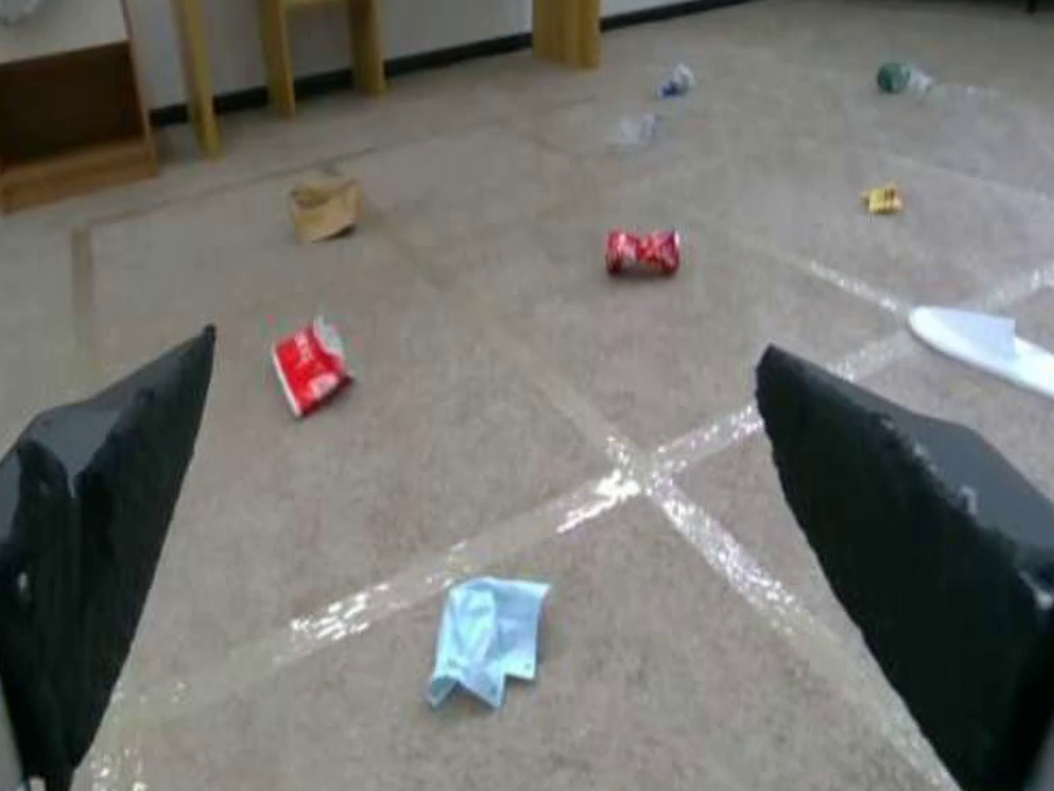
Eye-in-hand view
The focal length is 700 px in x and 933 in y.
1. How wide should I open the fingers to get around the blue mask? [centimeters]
Roughly 9.6 cm.
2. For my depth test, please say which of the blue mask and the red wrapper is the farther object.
It would be the red wrapper.
